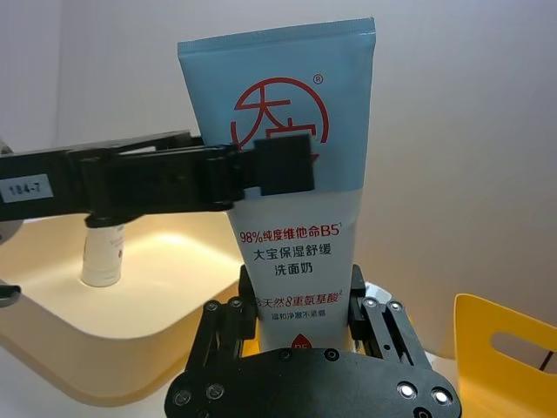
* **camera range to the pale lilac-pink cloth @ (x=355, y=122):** Not in view.
* **the point at (x=509, y=50) range from camera:** 40 cm.
* **pixel of the white-to-blue squeeze tube:** (x=338, y=165)
